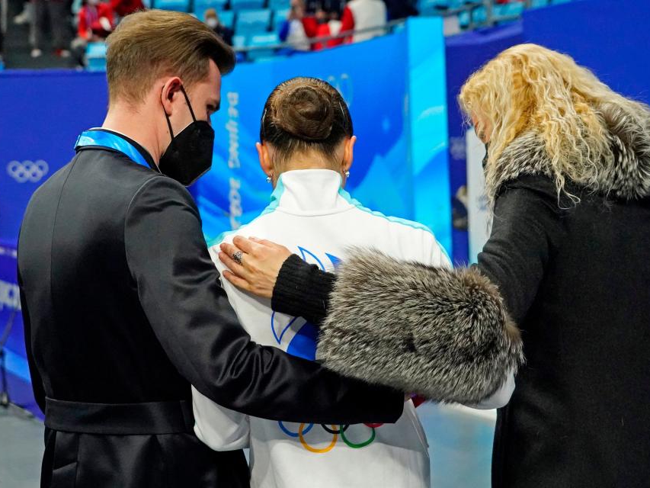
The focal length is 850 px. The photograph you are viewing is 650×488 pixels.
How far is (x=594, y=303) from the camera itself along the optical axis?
1556 mm

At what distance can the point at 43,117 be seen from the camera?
12.0 m

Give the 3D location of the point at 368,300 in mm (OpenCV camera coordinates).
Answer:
(72, 95, 1414)

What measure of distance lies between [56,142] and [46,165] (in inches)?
14.1

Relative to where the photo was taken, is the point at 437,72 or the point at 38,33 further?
the point at 38,33

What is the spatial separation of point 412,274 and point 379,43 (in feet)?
25.0

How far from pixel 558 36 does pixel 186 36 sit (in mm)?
4504

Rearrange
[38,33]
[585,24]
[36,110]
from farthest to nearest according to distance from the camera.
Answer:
[38,33] > [36,110] > [585,24]

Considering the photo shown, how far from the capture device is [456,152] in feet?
28.5

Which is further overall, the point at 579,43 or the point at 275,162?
the point at 579,43

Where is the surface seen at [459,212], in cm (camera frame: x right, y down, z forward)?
(134, -32, 846)

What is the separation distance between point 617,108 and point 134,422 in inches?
42.2

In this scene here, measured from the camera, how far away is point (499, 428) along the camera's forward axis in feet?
5.56

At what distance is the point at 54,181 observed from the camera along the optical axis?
1.63 meters

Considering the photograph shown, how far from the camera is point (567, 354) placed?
157 centimetres

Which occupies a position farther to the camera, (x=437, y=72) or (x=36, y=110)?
(x=36, y=110)

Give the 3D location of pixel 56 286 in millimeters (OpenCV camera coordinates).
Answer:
(-484, 76, 1528)

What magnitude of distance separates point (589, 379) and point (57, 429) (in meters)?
1.00

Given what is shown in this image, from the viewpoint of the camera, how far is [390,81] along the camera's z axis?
339 inches

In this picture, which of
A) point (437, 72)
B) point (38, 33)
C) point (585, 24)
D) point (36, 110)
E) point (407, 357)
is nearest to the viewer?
point (407, 357)

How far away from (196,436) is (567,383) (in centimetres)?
69

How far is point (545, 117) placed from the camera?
1.58 m

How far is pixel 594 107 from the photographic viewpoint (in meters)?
1.62
